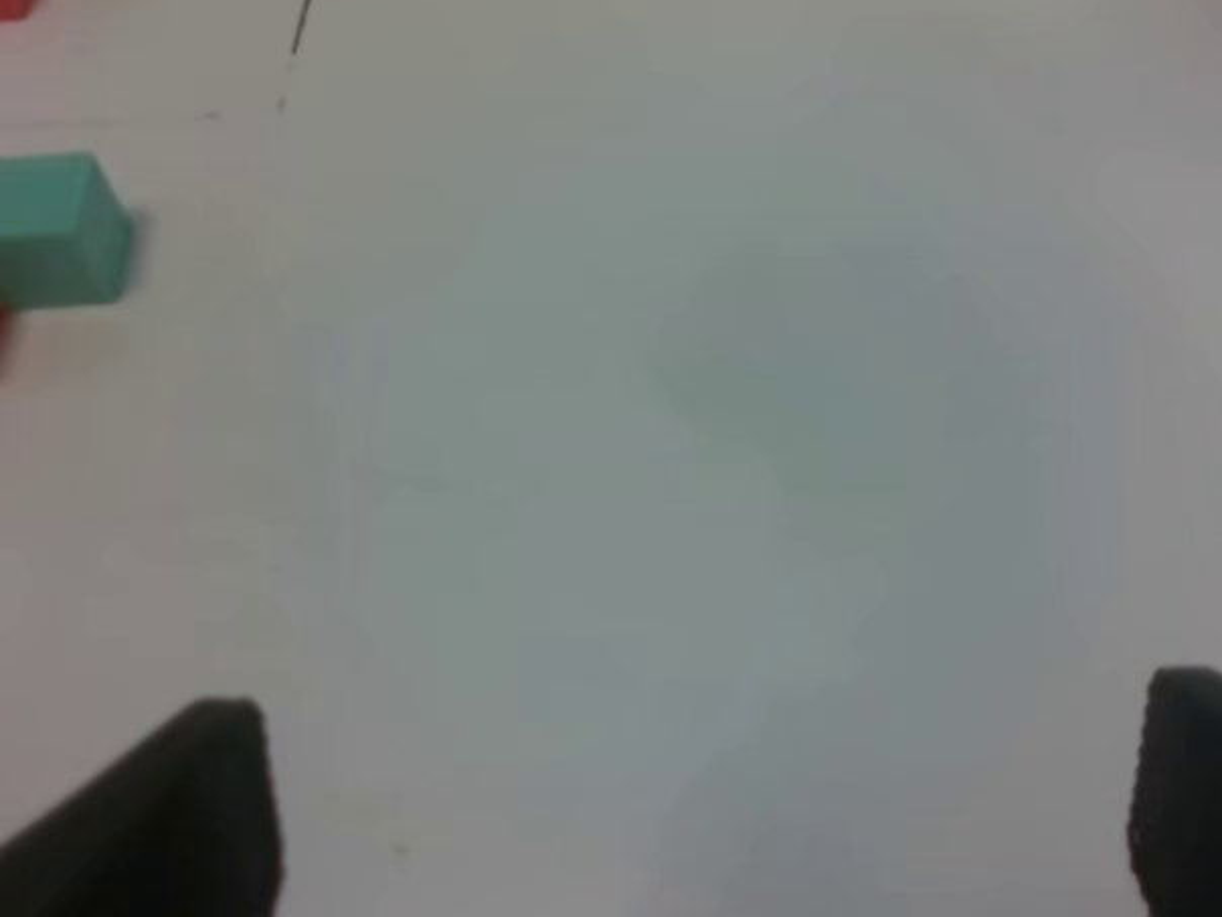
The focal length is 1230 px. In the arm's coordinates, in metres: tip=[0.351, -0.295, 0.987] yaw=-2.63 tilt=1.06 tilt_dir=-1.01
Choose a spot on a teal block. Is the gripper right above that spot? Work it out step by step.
Teal block: at (61, 229)
Where the gripper would land: below the image
Offset right in the image ≈ -0.216 m
Offset up in the image ≈ 0.281 m
Image right, in the arm's axes = (cos(yaw), sin(yaw)) = (cos(-2.63), sin(-2.63)) = (-0.872, -0.490)
Image up, in the arm's axes = (-sin(yaw), cos(yaw)) = (0.490, -0.872)
Move = offset right * image right + offset up * image up = -0.216 * (-0.872, -0.490) + 0.281 * (0.490, -0.872) = (0.326, -0.139) m
Target = tip + move = (0.351, -0.295) + (0.326, -0.139) = (0.677, -0.434) m
Distance to move = sqrt(0.326^2 + (-0.139)^2) = 0.354 m
Lined up (within 0.02 m)? 0.354 >= 0.02, so no
